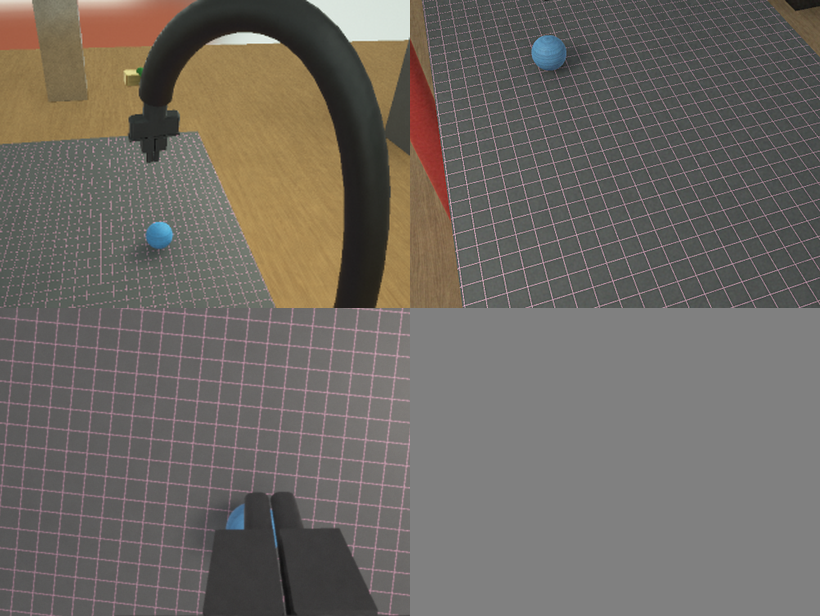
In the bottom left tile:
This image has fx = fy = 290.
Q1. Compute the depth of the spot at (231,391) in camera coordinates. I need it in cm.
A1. 31.6 centimetres

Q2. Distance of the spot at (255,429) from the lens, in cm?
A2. 31.8 centimetres

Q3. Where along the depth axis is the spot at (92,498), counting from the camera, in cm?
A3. 35.5 centimetres

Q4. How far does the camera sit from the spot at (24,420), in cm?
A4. 35.4 centimetres

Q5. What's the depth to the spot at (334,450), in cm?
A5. 30.8 centimetres

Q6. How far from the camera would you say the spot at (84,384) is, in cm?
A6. 33.9 centimetres

